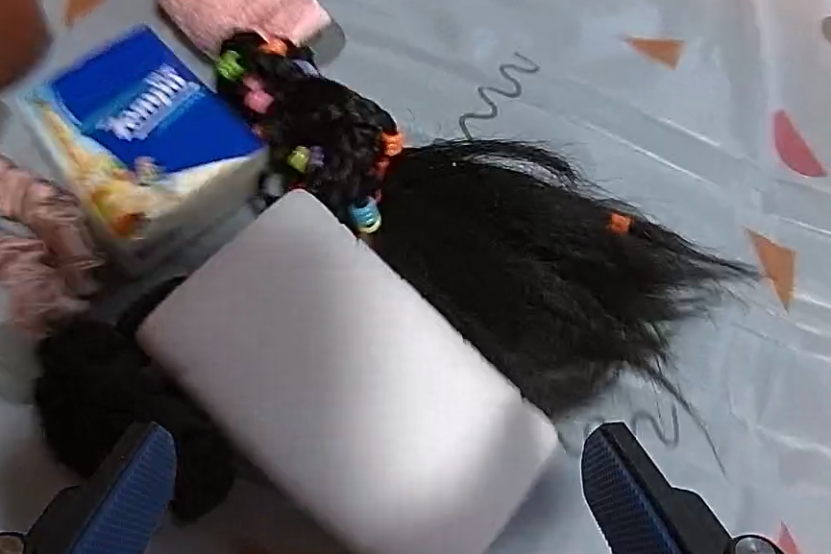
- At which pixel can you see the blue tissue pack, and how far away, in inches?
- (141, 141), 6 inches
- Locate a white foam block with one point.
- (342, 391)
